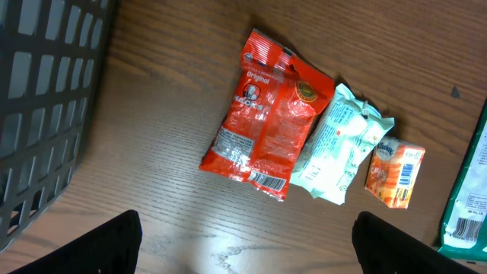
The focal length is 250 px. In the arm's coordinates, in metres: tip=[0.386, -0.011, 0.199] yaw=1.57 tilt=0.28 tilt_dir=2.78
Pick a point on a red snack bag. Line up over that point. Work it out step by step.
Red snack bag: pixel (265, 114)
Spot straight below the gripper: (227, 137)
Offset right in the image ≈ 0.041 m
Offset up in the image ≈ 0.025 m
Image right, in the arm's axes = (cos(yaw), sin(yaw)) = (cos(1.57), sin(1.57)) = (0.001, 1.000)
Image up, in the arm's axes = (-sin(yaw), cos(yaw)) = (-1.000, 0.001)
Move = offset right × image right + offset up × image up = 0.041 × (0.001, 1.000) + 0.025 × (-1.000, 0.001) = (-0.025, 0.041) m
New position = tip + move = (0.386, -0.011) + (-0.025, 0.041) = (0.361, 0.030) m
Distance to move = √((-0.025)² + 0.041²) = 0.048 m
Lined up before the move (within 0.02 m)? 0.048 ≥ 0.02, so no
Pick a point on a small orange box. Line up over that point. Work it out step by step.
Small orange box: pixel (394, 175)
Spot straight below the gripper: (227, 137)
Offset right in the image ≈ 0.186 m
Offset up in the image ≈ -0.041 m
Image right, in the arm's axes = (cos(yaw), sin(yaw)) = (cos(1.57), sin(1.57)) = (0.001, 1.000)
Image up, in the arm's axes = (-sin(yaw), cos(yaw)) = (-1.000, 0.001)
Move = offset right × image right + offset up × image up = 0.186 × (0.001, 1.000) + (-0.041) × (-1.000, 0.001) = (0.041, 0.186) m
New position = tip + move = (0.386, -0.011) + (0.041, 0.186) = (0.427, 0.175) m
Distance to move = √(0.041² + 0.186²) = 0.190 m
Lined up before the move (within 0.02 m)? 0.190 ≥ 0.02, so no
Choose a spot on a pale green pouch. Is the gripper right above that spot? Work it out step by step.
Pale green pouch: pixel (343, 155)
Spot straight below the gripper: (227, 137)
Offset right in the image ≈ 0.134 m
Offset up in the image ≈ -0.023 m
Image right, in the arm's axes = (cos(yaw), sin(yaw)) = (cos(1.57), sin(1.57)) = (0.001, 1.000)
Image up, in the arm's axes = (-sin(yaw), cos(yaw)) = (-1.000, 0.001)
Move = offset right × image right + offset up × image up = 0.134 × (0.001, 1.000) + (-0.023) × (-1.000, 0.001) = (0.023, 0.134) m
New position = tip + move = (0.386, -0.011) + (0.023, 0.134) = (0.409, 0.123) m
Distance to move = √(0.023² + 0.134²) = 0.136 m
Lined up (within 0.02 m)? 0.136 ≥ 0.02, so no
